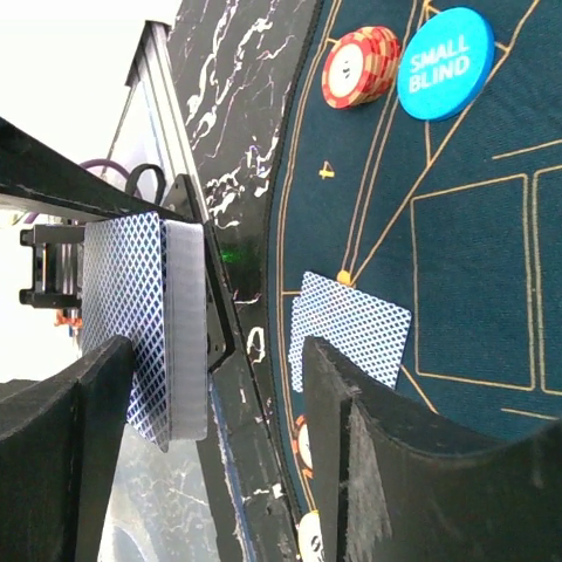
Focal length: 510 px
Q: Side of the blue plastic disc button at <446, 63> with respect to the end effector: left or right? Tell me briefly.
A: From what I can see, right.
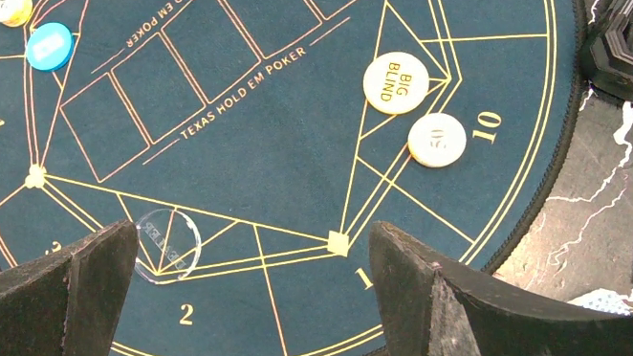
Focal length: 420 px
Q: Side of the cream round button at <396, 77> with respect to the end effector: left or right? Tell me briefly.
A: From what I can see, right.
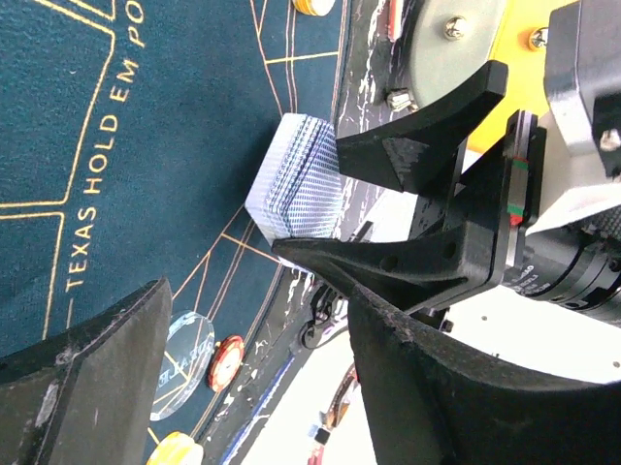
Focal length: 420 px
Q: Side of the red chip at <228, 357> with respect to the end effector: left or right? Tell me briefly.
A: From what I can see, left.
